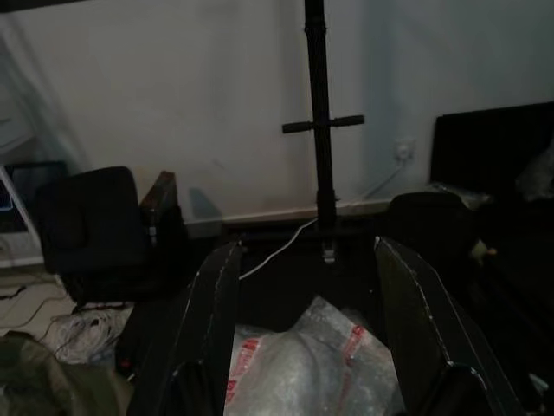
If you measured straight from the surface at 103,327 to the surface at 276,345 with a ruler, what would you get? Use centimeters. Reply in plain English.
Answer: The segment joining the surface at 103,327 and the surface at 276,345 has a length of 74.6 centimetres.
Depth reading at the surface at 103,327? Use centimeters. Reply in plain English.
Answer: The camera is separated from the surface at 103,327 by 123.0 centimetres.
Give me the range from the camera to the surface at 360,323. Use centimeters. Reply in plain English.
Answer: The camera is separated from the surface at 360,323 by 107.8 centimetres.
From this vantage point, how far off is the surface at 276,345? Use centimeters. Reply in plain English.
Answer: By my estimate, the surface at 276,345 is 82.3 centimetres from the camera.
